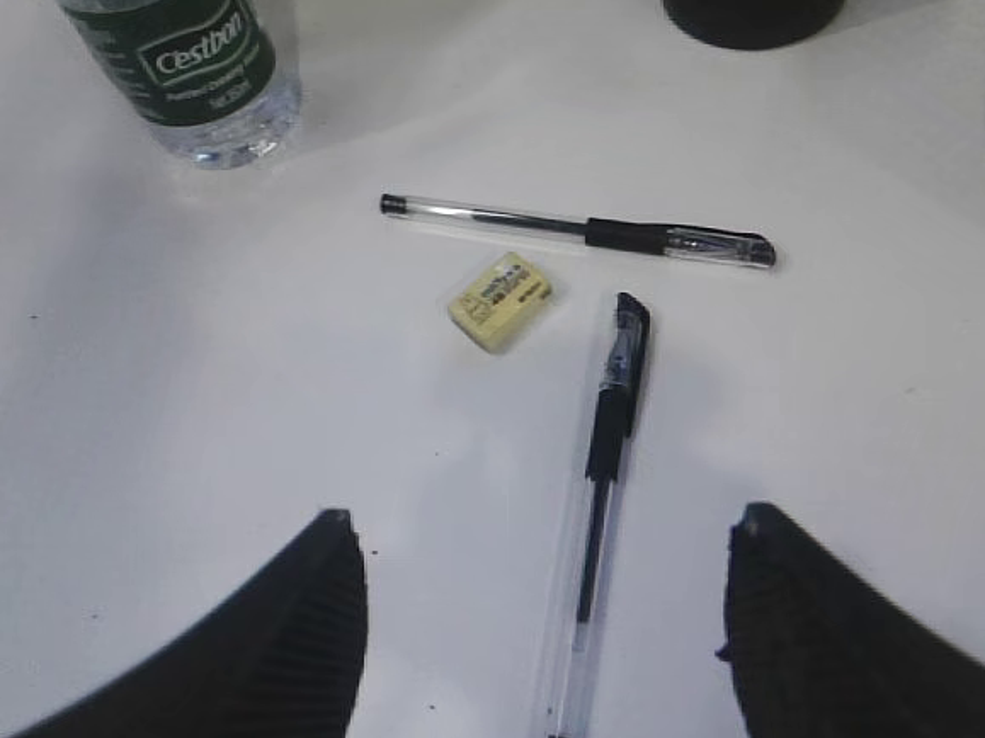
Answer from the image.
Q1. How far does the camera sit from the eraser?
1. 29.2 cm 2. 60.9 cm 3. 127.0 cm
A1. 1

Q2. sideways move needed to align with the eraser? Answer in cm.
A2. Left 1.1 cm

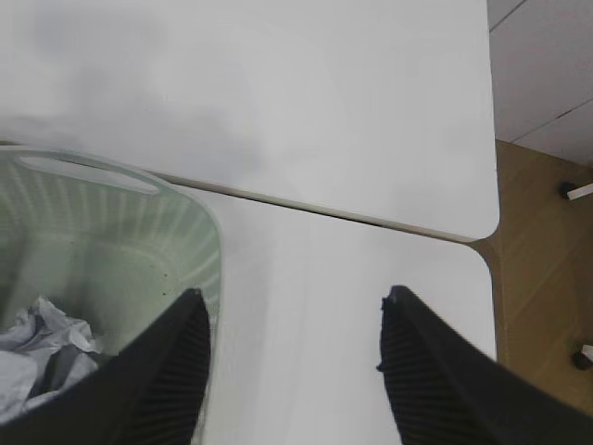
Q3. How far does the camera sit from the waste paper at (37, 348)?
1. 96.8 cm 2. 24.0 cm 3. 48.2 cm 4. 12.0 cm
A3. 2

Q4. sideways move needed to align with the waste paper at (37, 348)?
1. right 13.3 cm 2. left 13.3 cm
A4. 2

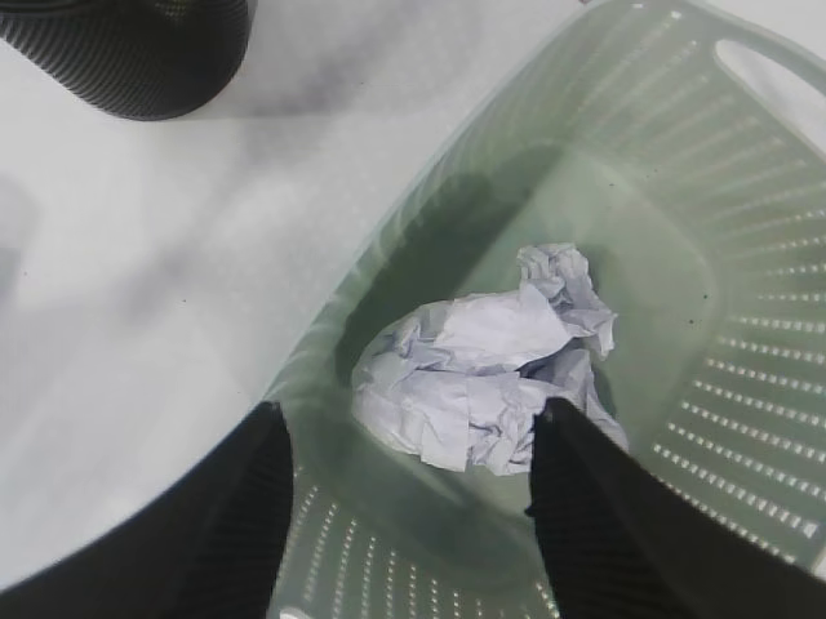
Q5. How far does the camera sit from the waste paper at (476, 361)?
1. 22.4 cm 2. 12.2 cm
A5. 1

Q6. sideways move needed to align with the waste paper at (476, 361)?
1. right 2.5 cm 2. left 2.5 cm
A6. 1

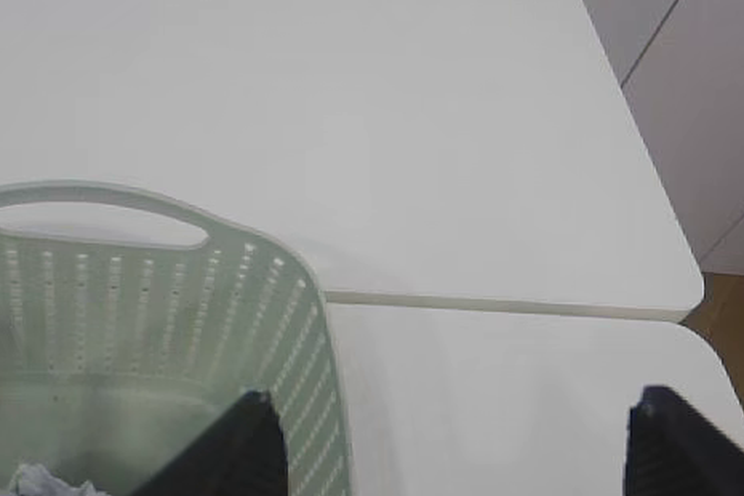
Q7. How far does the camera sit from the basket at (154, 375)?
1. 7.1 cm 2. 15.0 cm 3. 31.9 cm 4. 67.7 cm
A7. 3

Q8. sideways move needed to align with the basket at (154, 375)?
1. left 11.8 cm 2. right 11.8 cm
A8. 1

